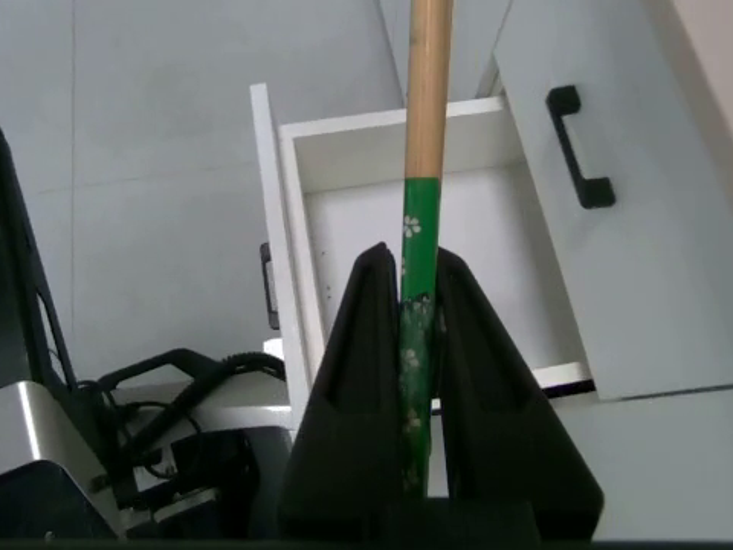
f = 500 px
How far from the camera would you say point column 684, row 35 is? Round it.
25 centimetres
Tell me the distance from the viewpoint to point column 368, row 52. Round it.
114 centimetres
Say the depth of point column 77, row 121. Round it.
119 centimetres
how far away is point column 77, row 121 from point column 684, row 35
Round it.
129 centimetres
Please compare point column 535, row 480 and point column 197, row 202 and say which is nearer to the camera.
point column 535, row 480
